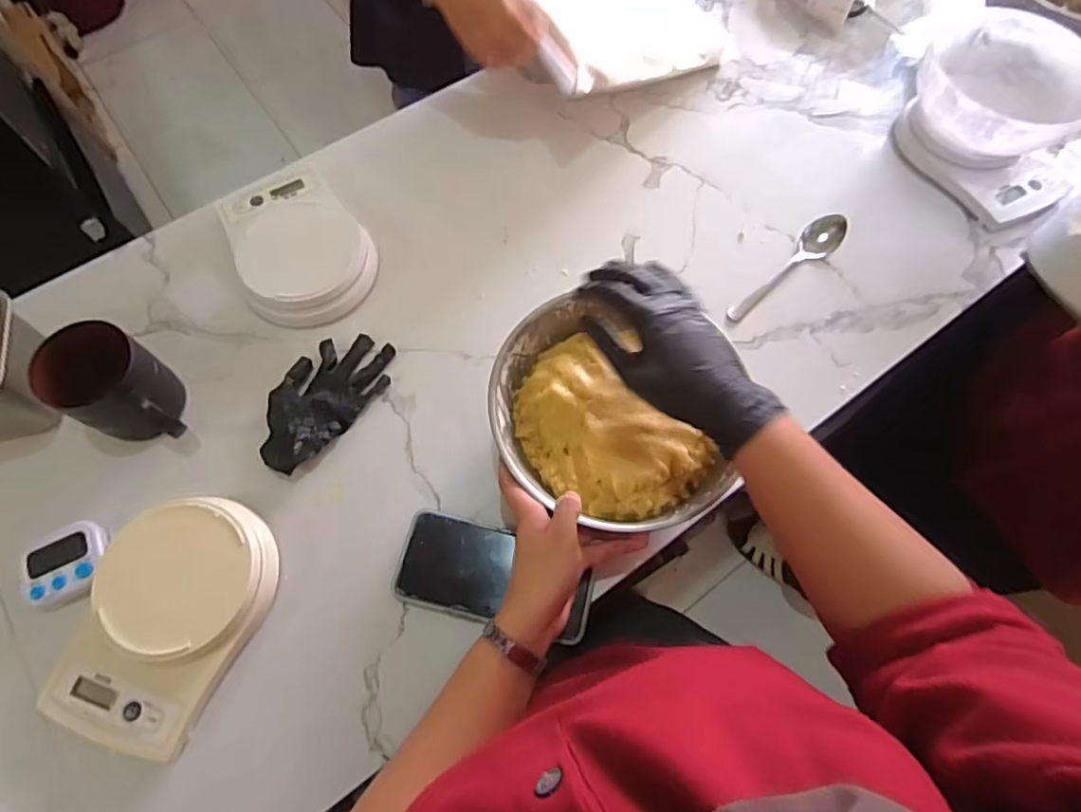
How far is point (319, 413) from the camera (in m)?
0.57
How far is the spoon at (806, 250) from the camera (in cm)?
64.7
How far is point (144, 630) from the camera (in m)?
0.48
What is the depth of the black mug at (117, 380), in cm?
54.5
